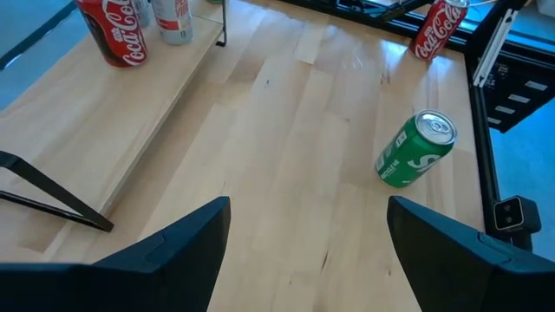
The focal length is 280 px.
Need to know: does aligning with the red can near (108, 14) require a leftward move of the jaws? Yes.
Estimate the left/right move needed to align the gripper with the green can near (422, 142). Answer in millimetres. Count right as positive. 166
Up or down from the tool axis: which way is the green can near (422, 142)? down
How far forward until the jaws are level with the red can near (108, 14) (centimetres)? 31.4
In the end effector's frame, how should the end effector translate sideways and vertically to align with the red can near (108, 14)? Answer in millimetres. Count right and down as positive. -238, -110
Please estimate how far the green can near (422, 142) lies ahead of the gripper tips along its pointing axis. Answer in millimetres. 236
